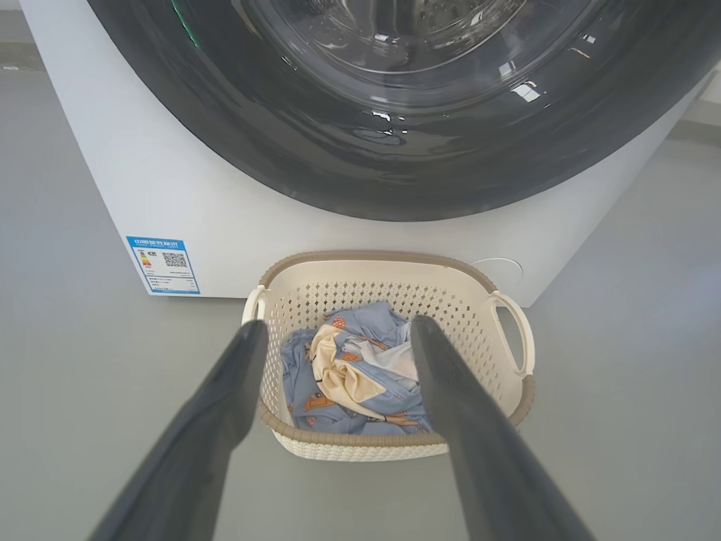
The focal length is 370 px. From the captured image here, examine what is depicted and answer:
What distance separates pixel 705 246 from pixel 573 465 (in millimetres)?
670

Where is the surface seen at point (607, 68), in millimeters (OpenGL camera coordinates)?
(188, 154, -280)

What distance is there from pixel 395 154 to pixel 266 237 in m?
0.184

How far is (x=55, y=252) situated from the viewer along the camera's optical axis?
21.37 inches

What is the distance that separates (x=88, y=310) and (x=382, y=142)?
0.453m

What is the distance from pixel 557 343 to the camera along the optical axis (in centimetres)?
57.0

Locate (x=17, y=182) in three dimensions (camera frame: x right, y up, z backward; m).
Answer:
(-0.618, 0.158, -0.630)

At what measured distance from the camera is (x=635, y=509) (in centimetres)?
42.7

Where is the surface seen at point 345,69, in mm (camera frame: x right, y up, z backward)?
(-14, 181, -331)

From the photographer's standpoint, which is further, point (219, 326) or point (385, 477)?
point (219, 326)

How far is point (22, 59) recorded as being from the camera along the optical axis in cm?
87.8

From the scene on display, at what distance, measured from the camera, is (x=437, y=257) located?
46.9 centimetres

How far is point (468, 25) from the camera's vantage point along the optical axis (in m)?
0.325

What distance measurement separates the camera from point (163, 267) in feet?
1.498

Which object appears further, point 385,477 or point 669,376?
point 669,376

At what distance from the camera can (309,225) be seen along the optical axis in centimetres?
42.0

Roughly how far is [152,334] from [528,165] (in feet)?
1.581

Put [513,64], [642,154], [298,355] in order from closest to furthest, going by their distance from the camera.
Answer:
[513,64]
[642,154]
[298,355]

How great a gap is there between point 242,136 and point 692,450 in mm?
659

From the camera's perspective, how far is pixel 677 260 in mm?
757

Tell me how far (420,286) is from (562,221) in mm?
186

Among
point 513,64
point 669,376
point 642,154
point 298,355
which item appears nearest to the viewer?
point 513,64

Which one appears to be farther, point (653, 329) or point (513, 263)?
point (653, 329)
